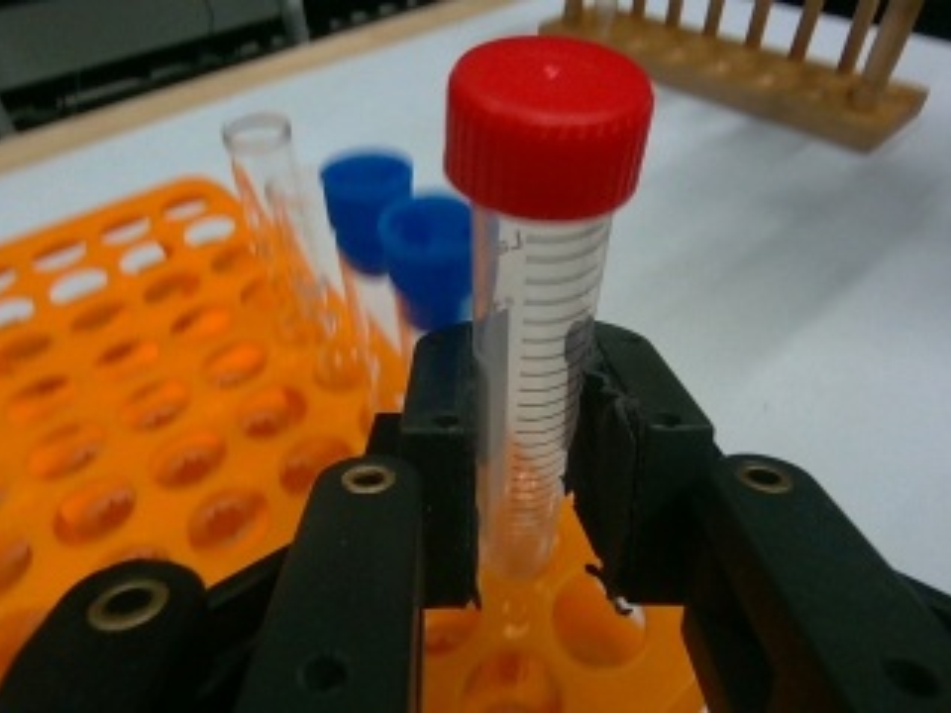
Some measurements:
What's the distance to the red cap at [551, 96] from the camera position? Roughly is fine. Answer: It's roughly 2 inches from the lens.
